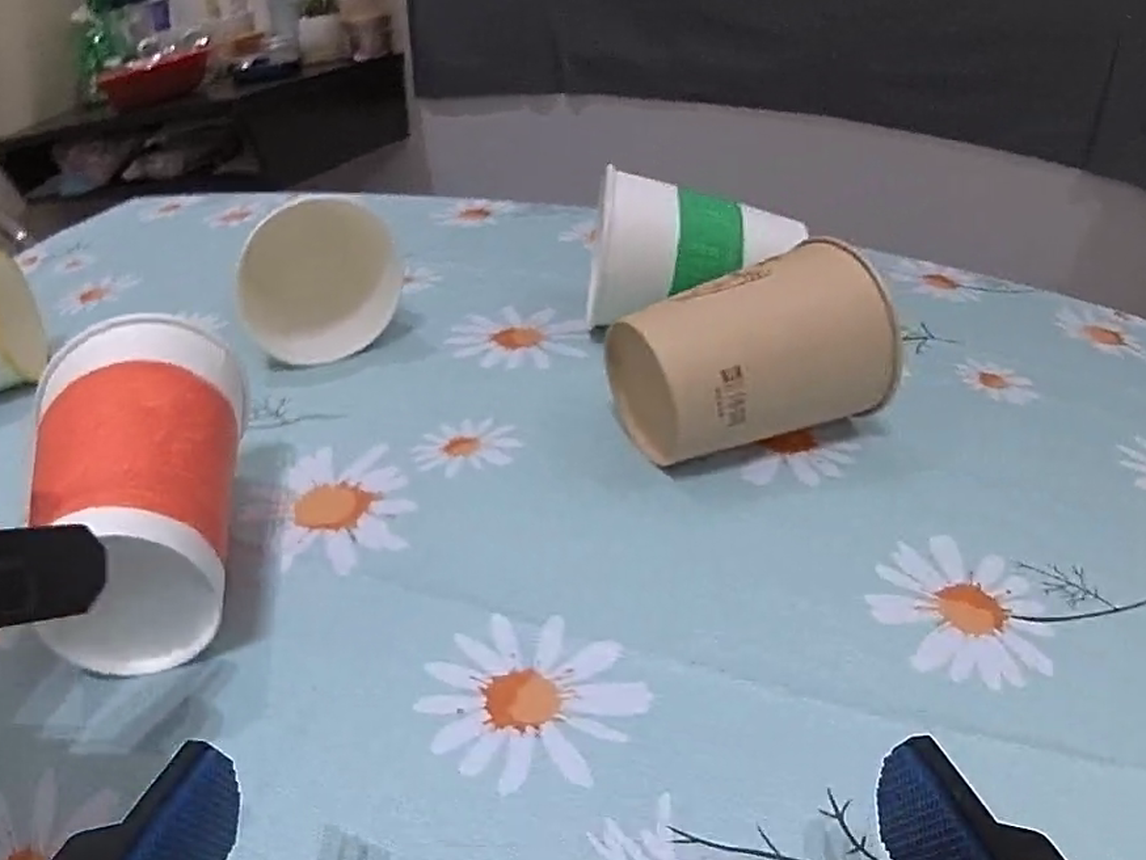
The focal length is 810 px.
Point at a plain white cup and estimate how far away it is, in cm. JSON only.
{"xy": [320, 269], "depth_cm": 33.3}
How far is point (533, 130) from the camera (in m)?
1.01
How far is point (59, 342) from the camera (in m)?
0.39
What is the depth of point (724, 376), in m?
0.24
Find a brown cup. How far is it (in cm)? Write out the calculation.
Pixel: (779, 346)
Opposite edges: (732, 274), (775, 434)
Span in the image = sqrt((775 - 732)**2 + (434 - 274)**2) = 166 px
Physical span ~ 5.4 cm
Distance = focal length * physical span / span in the image = 810 * 5.4 / 166 = 26.3 cm
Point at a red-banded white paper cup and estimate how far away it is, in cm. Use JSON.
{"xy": [138, 424], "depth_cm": 19.2}
